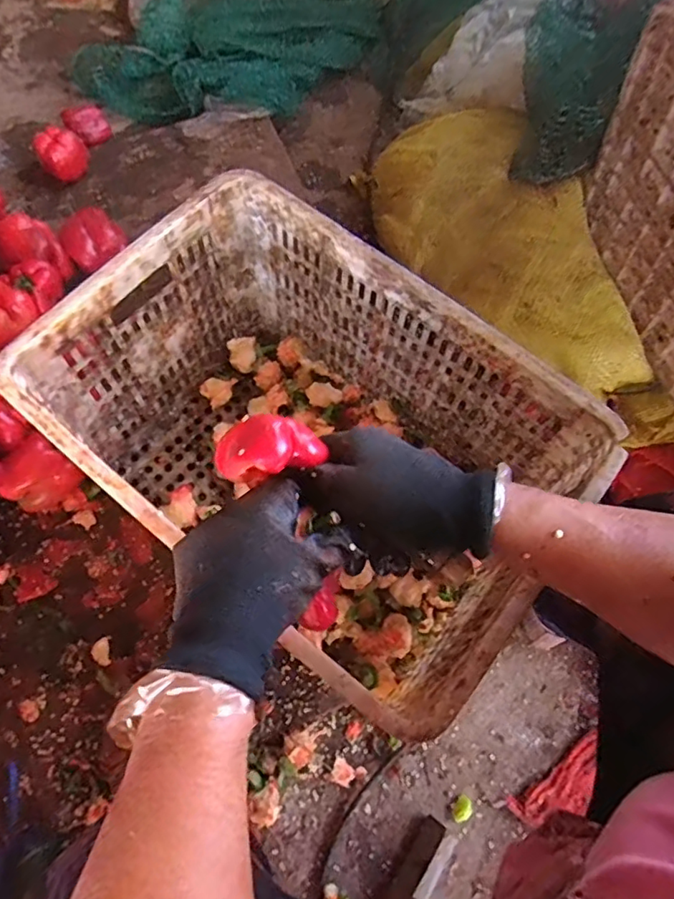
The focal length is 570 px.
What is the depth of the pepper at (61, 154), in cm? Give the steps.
Edge pixels: (62, 127), (63, 183)
True size ≈ 9.5 cm
Size in the image = √((63 - 62)² + (183 - 127)²) = 56 px
Distance from the camera = focal length · true size / size in the image = 570 · 9.5 / 56 = 96.7 cm
